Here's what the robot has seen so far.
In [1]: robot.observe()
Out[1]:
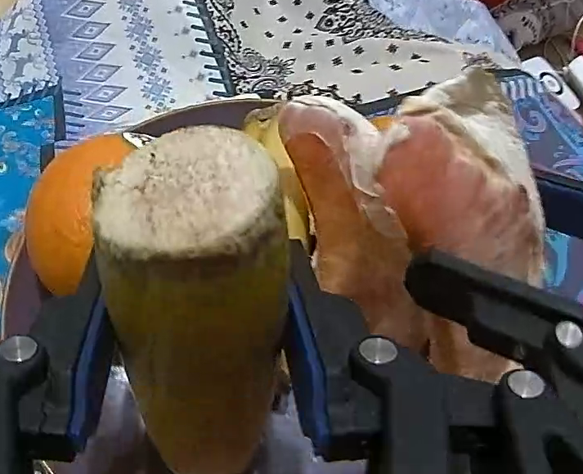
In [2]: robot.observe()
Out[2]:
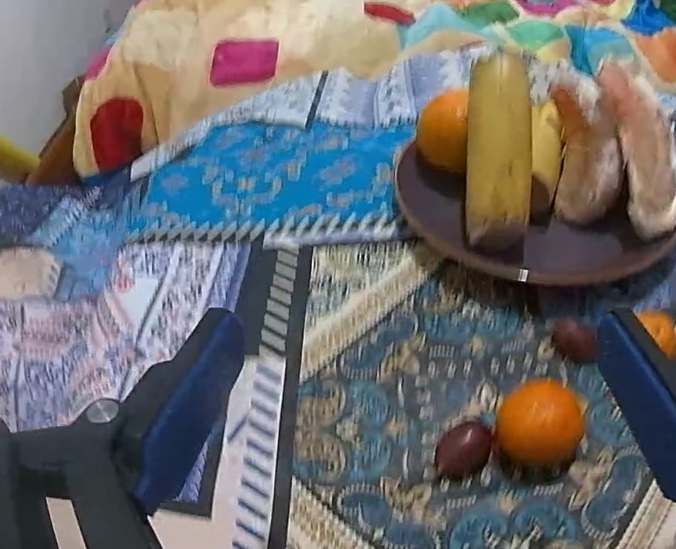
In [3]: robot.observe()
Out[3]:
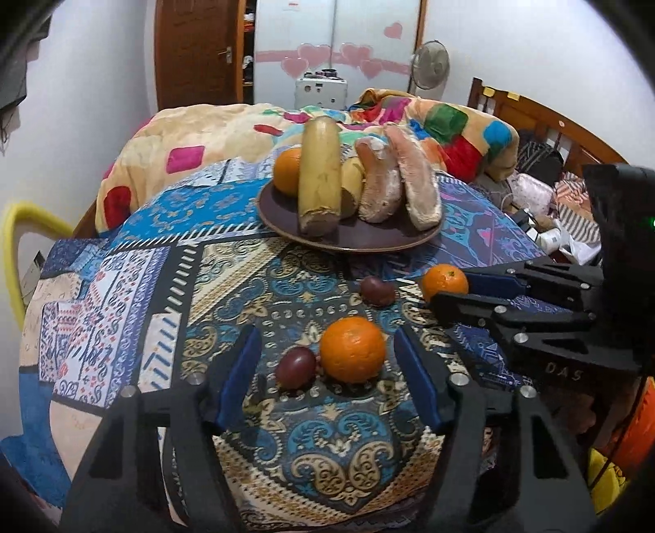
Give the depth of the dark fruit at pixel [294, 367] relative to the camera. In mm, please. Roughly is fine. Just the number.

121

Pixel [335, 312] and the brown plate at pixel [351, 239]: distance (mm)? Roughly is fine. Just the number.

76

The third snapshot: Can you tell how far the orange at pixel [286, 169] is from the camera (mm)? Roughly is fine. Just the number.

238

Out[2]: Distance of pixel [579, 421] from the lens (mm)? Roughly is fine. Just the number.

164

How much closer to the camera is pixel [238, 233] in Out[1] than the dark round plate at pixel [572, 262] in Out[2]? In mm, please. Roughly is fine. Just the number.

165

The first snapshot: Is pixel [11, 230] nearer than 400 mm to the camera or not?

yes

